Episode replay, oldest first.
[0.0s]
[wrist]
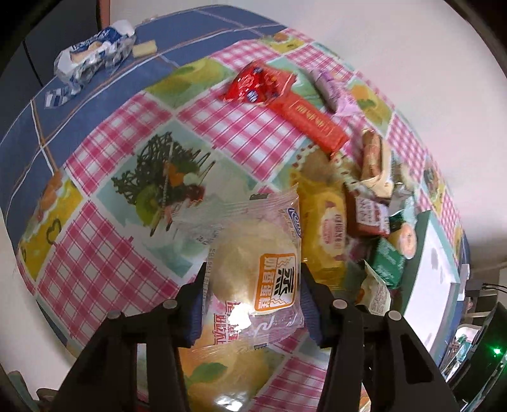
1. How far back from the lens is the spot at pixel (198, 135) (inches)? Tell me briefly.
7.1 inches or so.
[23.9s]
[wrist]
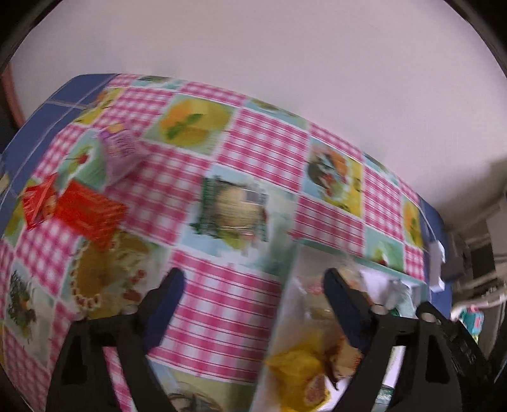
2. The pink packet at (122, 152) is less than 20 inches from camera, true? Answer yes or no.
yes
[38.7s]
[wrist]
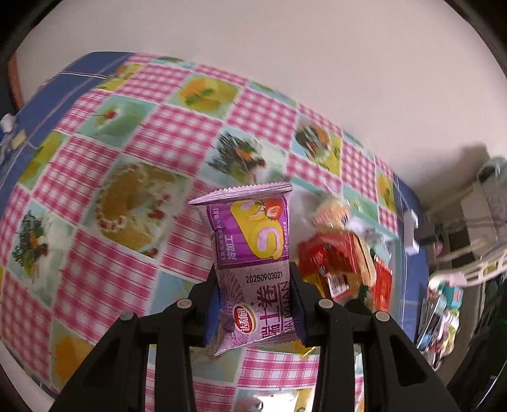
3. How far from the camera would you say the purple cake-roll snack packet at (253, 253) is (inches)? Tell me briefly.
That's 3.5 inches.
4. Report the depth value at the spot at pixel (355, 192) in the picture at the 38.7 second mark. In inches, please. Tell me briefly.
Depth: 14.2 inches.
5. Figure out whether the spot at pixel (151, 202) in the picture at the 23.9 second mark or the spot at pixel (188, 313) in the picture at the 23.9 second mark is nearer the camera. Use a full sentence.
It looks like the spot at pixel (188, 313) in the picture at the 23.9 second mark is nearer.
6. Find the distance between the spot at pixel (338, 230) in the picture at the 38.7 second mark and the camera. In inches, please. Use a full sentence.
The spot at pixel (338, 230) in the picture at the 38.7 second mark sits about 9.5 inches away.
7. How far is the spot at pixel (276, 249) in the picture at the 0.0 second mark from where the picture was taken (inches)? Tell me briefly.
About 3.6 inches.
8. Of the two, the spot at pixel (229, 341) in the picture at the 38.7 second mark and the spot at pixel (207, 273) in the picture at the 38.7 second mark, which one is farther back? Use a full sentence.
The spot at pixel (207, 273) in the picture at the 38.7 second mark is farther.
